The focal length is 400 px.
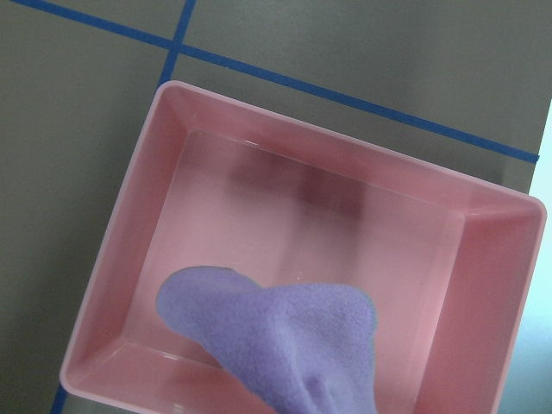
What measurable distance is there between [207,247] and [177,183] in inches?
2.68

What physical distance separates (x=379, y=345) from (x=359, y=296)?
17.6 cm

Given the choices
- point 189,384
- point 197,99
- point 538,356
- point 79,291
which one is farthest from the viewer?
point 538,356

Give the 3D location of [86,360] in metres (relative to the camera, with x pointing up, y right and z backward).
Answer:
(-0.121, -0.149, -0.311)

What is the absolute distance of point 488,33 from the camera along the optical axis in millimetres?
420

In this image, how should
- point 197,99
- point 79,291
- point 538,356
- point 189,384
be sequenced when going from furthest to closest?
point 538,356 > point 79,291 > point 189,384 > point 197,99

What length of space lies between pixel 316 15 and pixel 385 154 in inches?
7.60

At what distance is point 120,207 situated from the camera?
0.295 m

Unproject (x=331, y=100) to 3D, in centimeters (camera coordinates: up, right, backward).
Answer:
(10.7, 5.5, -40.4)

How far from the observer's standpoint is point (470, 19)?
42.0 cm

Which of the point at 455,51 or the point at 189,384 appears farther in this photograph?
the point at 455,51

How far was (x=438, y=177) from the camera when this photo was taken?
1.042 ft

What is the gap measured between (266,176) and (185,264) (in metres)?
0.115

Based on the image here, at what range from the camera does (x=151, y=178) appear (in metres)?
0.339

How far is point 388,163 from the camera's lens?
0.321 meters

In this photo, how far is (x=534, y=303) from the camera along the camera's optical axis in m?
0.404

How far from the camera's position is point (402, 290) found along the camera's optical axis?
39.4 cm

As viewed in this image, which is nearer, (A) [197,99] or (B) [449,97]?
(A) [197,99]

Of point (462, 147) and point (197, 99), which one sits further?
point (462, 147)

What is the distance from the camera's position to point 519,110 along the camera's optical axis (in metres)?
0.417

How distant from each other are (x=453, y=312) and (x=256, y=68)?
304 mm

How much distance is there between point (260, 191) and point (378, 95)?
0.510 feet

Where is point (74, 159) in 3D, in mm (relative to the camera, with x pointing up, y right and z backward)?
(45, -194, -382)
